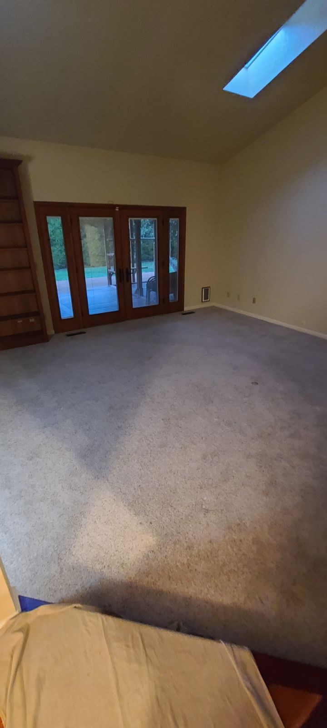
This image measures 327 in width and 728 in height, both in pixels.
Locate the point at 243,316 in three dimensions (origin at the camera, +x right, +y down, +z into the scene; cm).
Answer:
(150, -88, 582)

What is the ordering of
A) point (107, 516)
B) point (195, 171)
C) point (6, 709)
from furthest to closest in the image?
point (195, 171) → point (107, 516) → point (6, 709)

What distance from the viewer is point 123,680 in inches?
36.6

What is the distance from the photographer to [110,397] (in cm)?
304

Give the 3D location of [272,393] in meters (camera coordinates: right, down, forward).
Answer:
(1.07, 0.29, 3.06)

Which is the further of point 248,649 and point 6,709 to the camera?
point 248,649

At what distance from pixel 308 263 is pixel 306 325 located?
0.93 metres

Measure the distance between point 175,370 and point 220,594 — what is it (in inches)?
94.9

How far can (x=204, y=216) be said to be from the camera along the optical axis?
604 cm

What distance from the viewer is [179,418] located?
105 inches

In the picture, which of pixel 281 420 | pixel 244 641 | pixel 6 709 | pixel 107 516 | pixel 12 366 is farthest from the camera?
pixel 12 366

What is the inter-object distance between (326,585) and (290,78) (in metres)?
4.99

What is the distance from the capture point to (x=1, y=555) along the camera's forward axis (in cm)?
159

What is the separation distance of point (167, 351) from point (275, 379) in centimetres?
146

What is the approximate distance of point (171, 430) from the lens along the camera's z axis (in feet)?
8.23

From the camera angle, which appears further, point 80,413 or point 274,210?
point 274,210

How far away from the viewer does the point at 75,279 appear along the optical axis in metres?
4.97

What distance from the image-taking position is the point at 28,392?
125 inches

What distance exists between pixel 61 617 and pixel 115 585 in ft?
1.22

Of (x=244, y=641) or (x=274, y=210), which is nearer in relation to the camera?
(x=244, y=641)

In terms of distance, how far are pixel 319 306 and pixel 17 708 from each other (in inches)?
196

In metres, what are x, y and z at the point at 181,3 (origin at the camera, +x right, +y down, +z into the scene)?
(0.15, -2.97, 2.55)

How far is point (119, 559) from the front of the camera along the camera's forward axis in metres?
1.53
